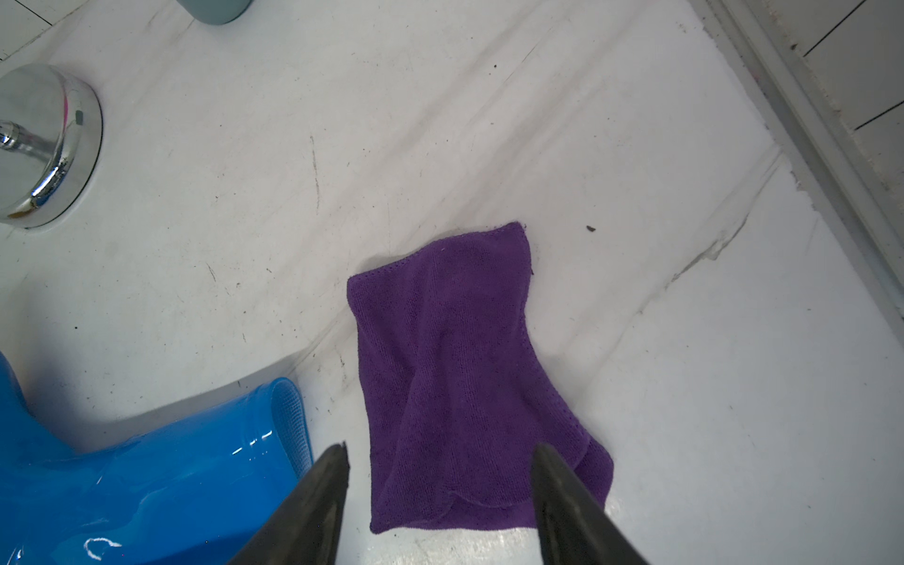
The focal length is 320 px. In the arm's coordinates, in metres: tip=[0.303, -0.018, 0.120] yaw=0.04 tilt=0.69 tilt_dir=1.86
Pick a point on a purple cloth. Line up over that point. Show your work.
Purple cloth: pixel (450, 367)
Going straight down, the gripper lands at: (472, 410)
Offset right in the picture: about -0.014 m
Offset up in the picture: about 0.022 m
Picture right, in the arm's axes = (cos(yaw), sin(yaw)) = (cos(0.04), sin(0.04)) = (0.999, 0.040)
Picture up, in the arm's axes = (-sin(yaw), cos(yaw)) = (-0.040, 0.999)
Move = offset right * picture right + offset up * picture up = -0.014 * (0.999, 0.040) + 0.022 * (-0.040, 0.999) = (-0.015, 0.021) m
Goal = tip + move = (0.303, -0.018) + (-0.015, 0.021) = (0.288, 0.003) m
Length of the move = sqrt((-0.015)^2 + 0.021^2) = 0.026 m
Lined up to begin with (within 0.02 m)? 0.026 >= 0.02, so no
